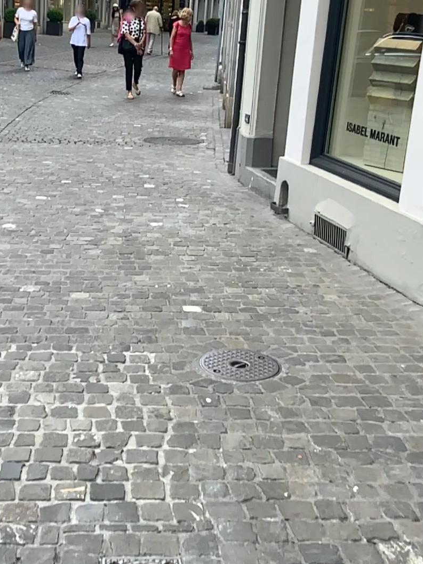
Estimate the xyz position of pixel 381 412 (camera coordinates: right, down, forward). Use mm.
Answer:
(619, 477, 3165)

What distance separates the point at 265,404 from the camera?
10.4 ft

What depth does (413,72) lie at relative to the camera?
14.7 feet

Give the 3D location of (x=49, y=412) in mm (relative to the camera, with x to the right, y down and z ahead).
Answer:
(-572, 462, 2985)

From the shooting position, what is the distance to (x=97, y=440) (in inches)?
111

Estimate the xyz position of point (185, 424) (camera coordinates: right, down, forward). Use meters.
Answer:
(-0.09, 0.50, 2.96)

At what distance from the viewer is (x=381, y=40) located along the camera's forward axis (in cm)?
485

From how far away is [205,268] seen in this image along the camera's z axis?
4.84m

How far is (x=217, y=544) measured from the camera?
2.30 metres

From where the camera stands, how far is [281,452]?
2.81 metres

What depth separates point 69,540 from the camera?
7.42 ft

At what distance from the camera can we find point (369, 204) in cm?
485
